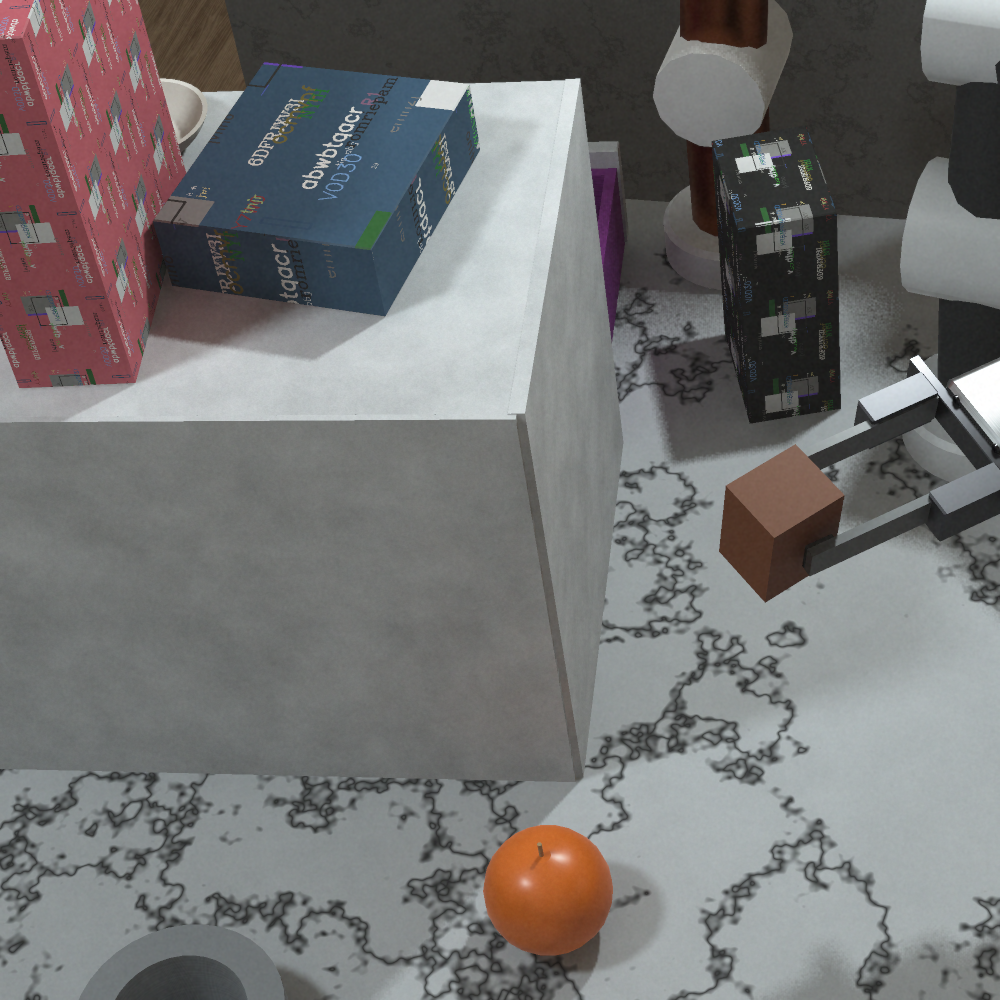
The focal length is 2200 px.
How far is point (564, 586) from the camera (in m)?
1.23
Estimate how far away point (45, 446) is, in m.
1.15
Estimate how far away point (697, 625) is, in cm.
137.7
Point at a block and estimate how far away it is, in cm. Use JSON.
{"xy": [777, 520], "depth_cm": 103.5}
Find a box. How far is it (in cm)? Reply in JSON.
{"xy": [778, 273], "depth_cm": 140.6}
